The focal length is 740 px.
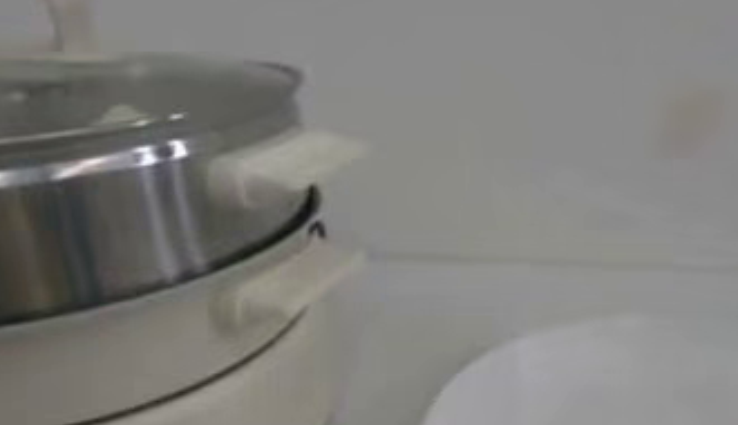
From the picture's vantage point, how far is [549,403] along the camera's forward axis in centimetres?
46.8

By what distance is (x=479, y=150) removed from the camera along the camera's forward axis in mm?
694

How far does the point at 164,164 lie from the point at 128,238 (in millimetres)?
36

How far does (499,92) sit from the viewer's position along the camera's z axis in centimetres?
67.1

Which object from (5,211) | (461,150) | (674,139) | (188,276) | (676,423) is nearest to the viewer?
(5,211)

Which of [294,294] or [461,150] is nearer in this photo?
[294,294]

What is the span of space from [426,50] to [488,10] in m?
0.066

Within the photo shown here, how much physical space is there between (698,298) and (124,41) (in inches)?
23.33

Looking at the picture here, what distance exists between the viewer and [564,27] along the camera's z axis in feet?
2.086

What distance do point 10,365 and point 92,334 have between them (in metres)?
0.035

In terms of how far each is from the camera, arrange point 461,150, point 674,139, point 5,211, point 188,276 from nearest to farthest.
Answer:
point 5,211
point 188,276
point 674,139
point 461,150

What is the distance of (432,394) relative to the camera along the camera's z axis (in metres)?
0.511

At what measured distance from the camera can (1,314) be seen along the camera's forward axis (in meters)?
0.322

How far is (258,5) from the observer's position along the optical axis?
0.714 metres

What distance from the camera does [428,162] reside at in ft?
2.338

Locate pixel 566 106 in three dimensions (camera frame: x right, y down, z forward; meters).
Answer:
(0.178, -0.095, 0.656)

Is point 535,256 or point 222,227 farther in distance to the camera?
point 535,256

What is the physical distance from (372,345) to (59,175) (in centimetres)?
32.3

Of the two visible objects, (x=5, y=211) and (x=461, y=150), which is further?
(x=461, y=150)

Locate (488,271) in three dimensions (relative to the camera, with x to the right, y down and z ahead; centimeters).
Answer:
(11.7, 5.7, 70.5)

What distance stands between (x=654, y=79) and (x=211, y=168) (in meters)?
0.430

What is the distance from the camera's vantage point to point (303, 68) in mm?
721

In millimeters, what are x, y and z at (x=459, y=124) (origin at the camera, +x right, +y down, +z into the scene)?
(86, -81, 692)
